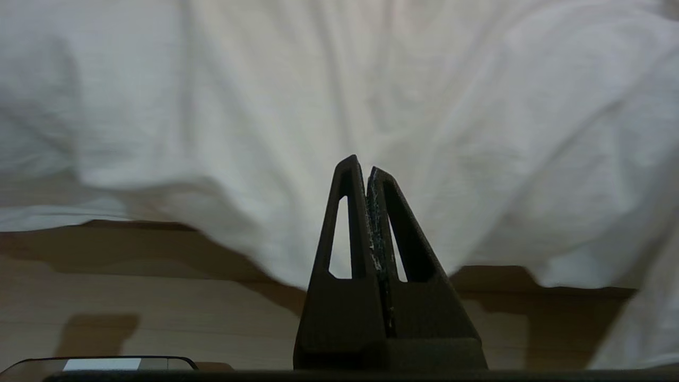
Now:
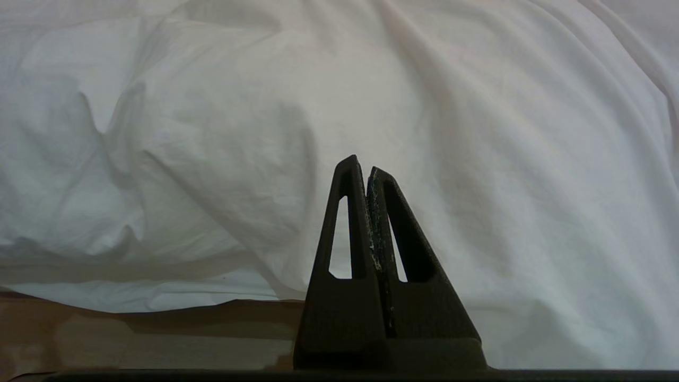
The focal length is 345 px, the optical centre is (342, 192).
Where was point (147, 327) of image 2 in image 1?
[68, 267]
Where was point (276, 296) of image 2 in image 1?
[126, 217]
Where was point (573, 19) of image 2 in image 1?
out of view
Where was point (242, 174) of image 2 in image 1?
[31, 94]
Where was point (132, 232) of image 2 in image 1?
out of view
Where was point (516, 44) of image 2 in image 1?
out of view
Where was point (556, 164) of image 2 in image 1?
[247, 79]
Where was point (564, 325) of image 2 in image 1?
[228, 194]
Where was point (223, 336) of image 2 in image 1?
[133, 275]
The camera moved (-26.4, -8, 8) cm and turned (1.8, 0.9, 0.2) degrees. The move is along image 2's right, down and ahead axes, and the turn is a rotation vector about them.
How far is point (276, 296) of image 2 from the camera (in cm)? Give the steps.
In image 1: (126, 217)
Lens distortion: small
With the camera's turn undone = (126, 217) rotated by (-1.8, -0.9, -0.2) degrees = (118, 229)
Disparity in x = 118 - 276 = -158 px
Pixels from centre = 118 - 342 = -224 px
Depth = (focal length · move right - pixels from centre · move ahead) / disparity = (345 · (-26.4) - (-224) · 8) / (-158) = (-9108 - (-1792)) / (-158) = -7316 / (-158) = 46.3 cm
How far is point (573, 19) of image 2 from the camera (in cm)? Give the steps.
In image 1: out of view, so can't triangulate
Estimated depth ≈ 37.4 cm
